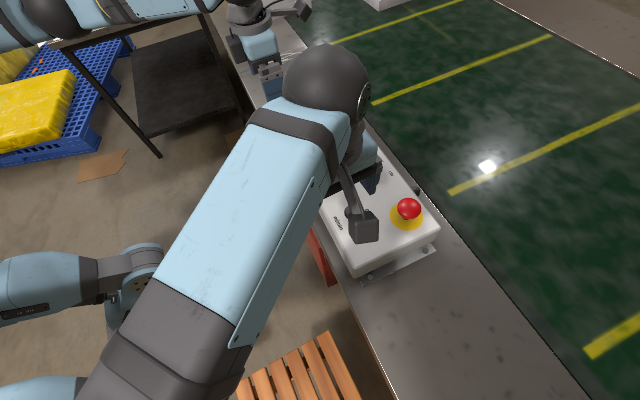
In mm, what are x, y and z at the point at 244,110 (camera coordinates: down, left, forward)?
(-636, 537, 1953)

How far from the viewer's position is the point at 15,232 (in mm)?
1575

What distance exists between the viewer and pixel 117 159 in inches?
71.01

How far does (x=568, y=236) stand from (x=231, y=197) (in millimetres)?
641

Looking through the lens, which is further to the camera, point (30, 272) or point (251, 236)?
point (30, 272)

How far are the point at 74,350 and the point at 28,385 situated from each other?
0.849m

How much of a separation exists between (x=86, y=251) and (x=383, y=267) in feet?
5.489

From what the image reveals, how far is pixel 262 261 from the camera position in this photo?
6.44 inches

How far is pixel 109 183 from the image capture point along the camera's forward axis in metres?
1.707

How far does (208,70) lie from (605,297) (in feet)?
7.159

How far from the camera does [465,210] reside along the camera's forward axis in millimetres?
573

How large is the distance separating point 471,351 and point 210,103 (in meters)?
1.784

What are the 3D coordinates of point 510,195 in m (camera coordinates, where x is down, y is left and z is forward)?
(-0.010, -0.404, 0.582)

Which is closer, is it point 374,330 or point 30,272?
point 374,330

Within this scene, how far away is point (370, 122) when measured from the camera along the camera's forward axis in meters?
0.729

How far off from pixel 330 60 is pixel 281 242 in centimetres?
14.0

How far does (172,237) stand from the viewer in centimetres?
146.9

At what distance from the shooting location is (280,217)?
171 mm

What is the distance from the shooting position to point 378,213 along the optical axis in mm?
518

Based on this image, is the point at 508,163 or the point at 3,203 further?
the point at 3,203

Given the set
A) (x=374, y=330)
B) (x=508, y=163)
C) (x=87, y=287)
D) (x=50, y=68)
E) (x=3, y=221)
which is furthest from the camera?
(x=50, y=68)

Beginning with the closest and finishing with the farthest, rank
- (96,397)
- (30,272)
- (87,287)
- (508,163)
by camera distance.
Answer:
(96,397) → (508,163) → (30,272) → (87,287)

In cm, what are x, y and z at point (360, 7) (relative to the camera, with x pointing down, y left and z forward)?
(-73.6, -15.5, 105.0)
